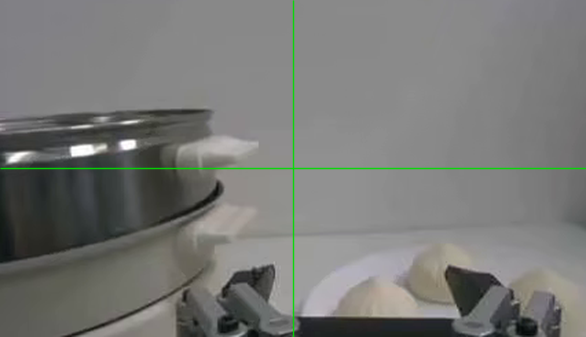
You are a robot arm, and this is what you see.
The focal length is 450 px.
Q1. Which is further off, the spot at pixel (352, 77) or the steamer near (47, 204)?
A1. the spot at pixel (352, 77)

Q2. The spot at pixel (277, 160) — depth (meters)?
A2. about 0.726 m

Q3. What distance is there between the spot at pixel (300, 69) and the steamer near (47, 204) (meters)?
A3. about 0.476 m

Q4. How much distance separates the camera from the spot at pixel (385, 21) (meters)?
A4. about 0.663 m

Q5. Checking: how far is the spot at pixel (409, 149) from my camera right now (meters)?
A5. about 0.702 m

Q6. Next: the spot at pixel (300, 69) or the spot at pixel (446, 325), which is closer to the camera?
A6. the spot at pixel (446, 325)

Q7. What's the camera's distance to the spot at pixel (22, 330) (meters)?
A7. about 0.292 m

